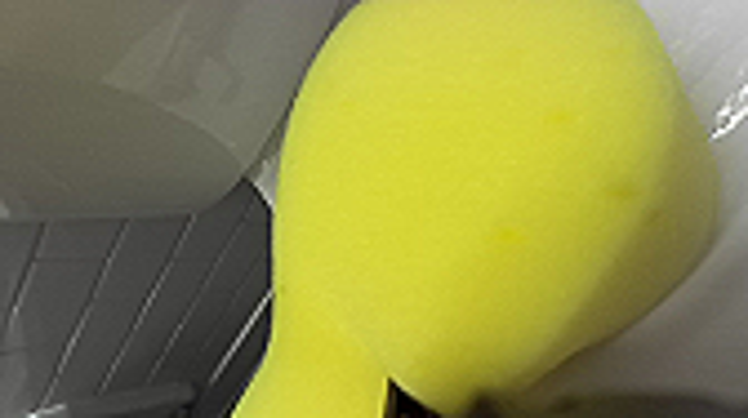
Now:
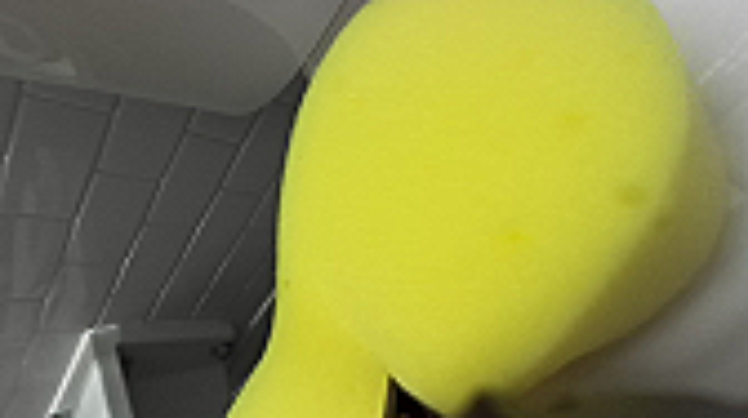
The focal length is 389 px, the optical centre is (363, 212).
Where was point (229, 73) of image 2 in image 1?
[170, 193]
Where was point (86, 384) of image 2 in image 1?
out of view
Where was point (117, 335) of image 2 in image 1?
[66, 414]
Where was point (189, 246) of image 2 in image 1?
[140, 318]
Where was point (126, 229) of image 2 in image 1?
[71, 309]
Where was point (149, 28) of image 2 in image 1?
[83, 173]
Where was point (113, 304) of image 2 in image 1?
[60, 383]
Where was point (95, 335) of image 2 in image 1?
[42, 415]
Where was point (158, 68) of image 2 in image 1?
[95, 199]
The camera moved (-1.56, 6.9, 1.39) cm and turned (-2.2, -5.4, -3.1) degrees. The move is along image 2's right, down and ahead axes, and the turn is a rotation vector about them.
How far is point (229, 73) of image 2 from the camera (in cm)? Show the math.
Same point in image 1: (170, 193)
Lens distortion: small
With the camera's turn undone = (170, 193) rotated by (2.2, 5.4, 3.1) degrees = (215, 170)
Parallax in y = 170 − 73 = 97 px
Pixels from centre = 170 − 212 = -42 px
Depth = (focal length × move down − pixels from centre × move ahead) / parallax = (389 × 6.9 − (-42) × 1.39) / 97 = (2684.1 − (-58.38)) / 97 = 2742.48 / 97 = 28.3 cm
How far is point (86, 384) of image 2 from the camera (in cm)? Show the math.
Same point in image 1: out of view, so can't triangulate
Estimated depth ≈ 65.0 cm
